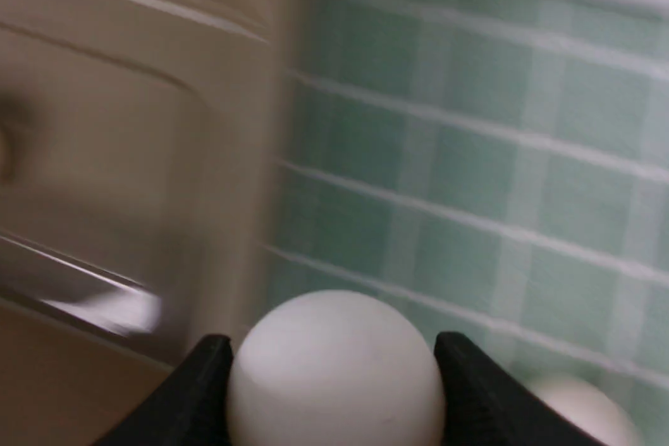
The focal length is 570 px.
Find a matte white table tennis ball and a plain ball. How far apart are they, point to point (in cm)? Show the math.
Matte white table tennis ball: at (336, 381), depth ~ 9.5 cm
Plain ball: at (575, 399), depth ~ 23.7 cm
Difference across the image ~ 11.3 cm
Depth difference = 23.7 - 9.5 = 14.2 cm
Straight-line distance = sqrt(difference across the image**2 + depth difference**2) = sqrt(11.3**2 + 14.2**2) = 18.1 cm
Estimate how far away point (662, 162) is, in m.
0.23
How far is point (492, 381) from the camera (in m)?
0.09
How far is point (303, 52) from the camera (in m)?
0.23
